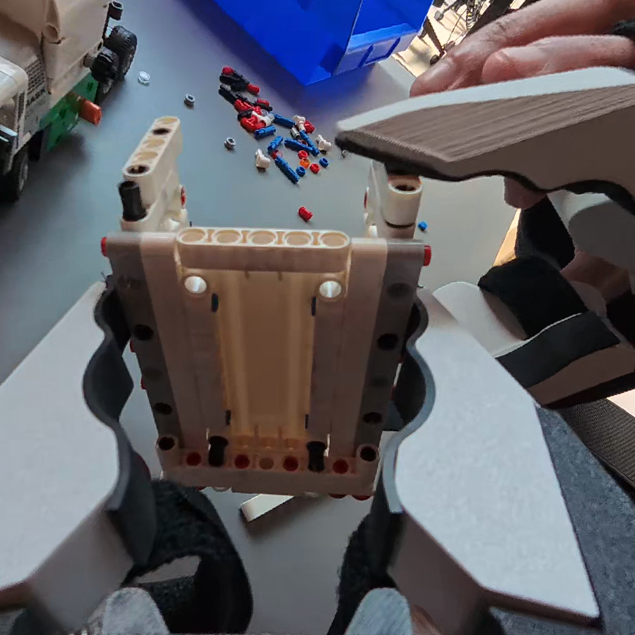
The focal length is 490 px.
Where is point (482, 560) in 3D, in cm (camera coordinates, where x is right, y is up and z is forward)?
(2.1, -3.2, 6.6)

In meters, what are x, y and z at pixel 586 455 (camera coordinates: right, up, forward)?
(0.043, -0.023, 0.085)

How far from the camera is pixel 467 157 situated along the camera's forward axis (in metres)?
0.113

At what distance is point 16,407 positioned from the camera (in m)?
0.083

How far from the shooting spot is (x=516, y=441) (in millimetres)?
87

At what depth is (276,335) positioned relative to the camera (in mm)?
125

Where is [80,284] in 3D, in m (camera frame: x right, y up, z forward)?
(-0.116, 0.015, 0.225)

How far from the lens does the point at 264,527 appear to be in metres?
0.210

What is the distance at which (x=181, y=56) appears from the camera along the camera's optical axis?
0.384m

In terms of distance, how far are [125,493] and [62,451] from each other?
0.015 metres

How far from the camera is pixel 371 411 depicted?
140 millimetres

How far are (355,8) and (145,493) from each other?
1.418 ft

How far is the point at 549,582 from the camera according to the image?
65mm

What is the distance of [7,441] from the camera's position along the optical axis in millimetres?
76
